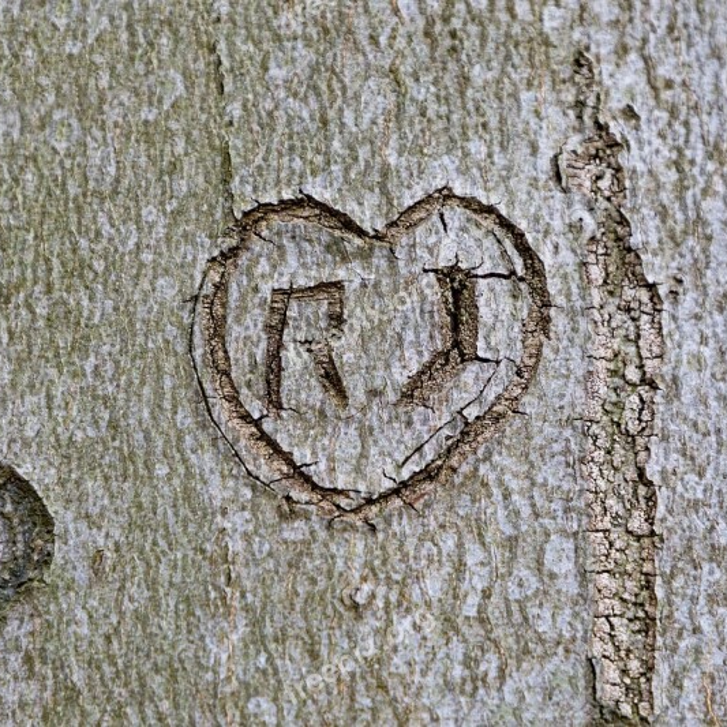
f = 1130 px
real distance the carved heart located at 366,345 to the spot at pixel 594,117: 13.8 cm.
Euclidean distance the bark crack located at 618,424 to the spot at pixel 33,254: 26.1 cm.
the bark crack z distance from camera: 47.7 cm.
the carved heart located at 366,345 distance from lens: 47.7 cm.
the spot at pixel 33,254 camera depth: 49.1 cm.
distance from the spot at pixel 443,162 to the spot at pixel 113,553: 21.6 cm.
